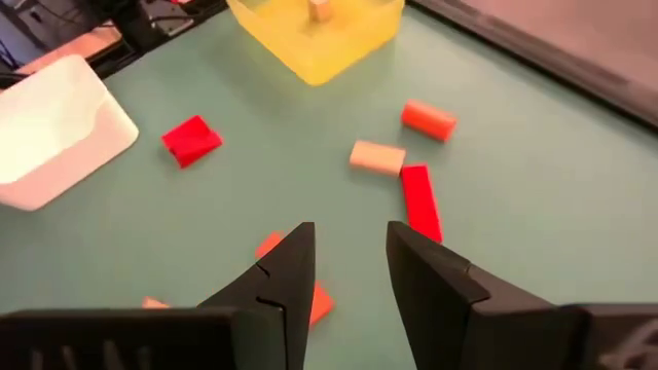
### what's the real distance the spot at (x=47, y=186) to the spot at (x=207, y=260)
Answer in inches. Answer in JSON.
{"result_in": 10}

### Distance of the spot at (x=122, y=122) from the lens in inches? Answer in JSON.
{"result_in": 18}

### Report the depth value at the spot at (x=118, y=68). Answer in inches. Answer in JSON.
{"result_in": 22}

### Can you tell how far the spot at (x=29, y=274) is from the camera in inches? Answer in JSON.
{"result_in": 16}

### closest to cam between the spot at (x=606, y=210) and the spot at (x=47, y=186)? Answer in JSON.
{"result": "spot at (x=606, y=210)"}

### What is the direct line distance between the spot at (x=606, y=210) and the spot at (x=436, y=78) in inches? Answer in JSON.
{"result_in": 10}

